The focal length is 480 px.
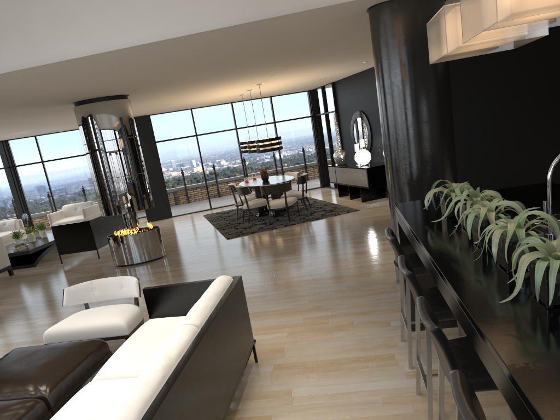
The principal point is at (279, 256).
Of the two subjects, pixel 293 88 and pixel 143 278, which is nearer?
pixel 143 278

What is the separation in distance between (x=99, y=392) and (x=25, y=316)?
423 cm

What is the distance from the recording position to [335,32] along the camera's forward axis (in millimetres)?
5439

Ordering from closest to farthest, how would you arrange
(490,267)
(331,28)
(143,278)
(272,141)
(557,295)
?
(557,295) → (490,267) → (331,28) → (143,278) → (272,141)

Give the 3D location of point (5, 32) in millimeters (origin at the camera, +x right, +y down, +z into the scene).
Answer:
(-2574, -2095, 4522)

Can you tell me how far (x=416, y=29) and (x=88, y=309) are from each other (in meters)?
4.02

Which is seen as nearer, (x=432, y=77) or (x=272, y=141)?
(x=432, y=77)

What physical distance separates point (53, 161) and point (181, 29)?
1046 centimetres

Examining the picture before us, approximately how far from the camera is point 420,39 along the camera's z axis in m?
4.43

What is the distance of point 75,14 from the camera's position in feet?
14.5

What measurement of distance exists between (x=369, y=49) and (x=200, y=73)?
2.57 meters

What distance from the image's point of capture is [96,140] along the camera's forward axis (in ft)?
25.1

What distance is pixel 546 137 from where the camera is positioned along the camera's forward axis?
26.4ft

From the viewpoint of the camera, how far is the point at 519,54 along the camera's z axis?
7.77m

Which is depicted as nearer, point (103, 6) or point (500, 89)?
point (103, 6)

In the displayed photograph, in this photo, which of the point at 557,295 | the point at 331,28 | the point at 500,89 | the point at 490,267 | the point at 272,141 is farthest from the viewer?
the point at 272,141

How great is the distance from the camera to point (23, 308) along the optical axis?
6701 mm

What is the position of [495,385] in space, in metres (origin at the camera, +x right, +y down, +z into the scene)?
(0.83, 0.50, 1.86)

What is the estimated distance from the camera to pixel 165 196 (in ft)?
42.6

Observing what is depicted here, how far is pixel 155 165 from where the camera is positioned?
12.8 metres

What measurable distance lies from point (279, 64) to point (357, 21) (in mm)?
2378

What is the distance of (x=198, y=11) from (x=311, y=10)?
3.29ft

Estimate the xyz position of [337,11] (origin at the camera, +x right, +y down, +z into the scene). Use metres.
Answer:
(0.52, -2.23, 4.40)
